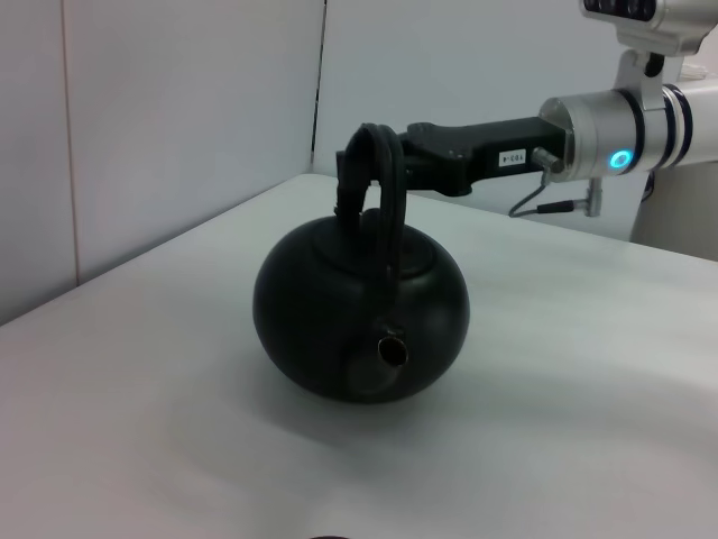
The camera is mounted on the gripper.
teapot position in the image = (x=360, y=310)
